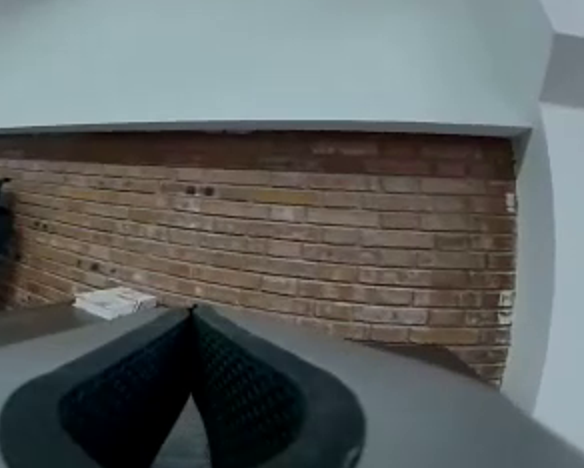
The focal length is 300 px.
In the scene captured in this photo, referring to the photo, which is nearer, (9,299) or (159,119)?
(159,119)

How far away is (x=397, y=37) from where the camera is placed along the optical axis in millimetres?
877

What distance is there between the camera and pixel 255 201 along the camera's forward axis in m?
1.030

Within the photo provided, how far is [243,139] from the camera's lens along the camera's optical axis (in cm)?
103.8

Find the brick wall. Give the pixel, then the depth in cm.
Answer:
[353,225], 100.7 cm

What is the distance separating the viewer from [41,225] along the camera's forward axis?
1089mm

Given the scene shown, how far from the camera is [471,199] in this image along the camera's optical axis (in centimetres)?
98.2

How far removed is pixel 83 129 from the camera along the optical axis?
986 mm

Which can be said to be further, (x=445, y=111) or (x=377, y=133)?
(x=377, y=133)

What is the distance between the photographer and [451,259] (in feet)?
3.226

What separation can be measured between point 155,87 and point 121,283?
2.531 ft

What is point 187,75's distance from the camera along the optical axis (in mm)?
920

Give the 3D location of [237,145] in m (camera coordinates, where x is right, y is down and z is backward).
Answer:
(-0.188, -0.315, -1.040)

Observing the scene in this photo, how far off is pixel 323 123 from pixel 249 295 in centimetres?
59.9

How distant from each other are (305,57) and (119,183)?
86.4 centimetres

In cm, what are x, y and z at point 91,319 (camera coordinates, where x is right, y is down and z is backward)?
(-54.7, 27.3, -74.7)

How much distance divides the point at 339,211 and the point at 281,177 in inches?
8.65
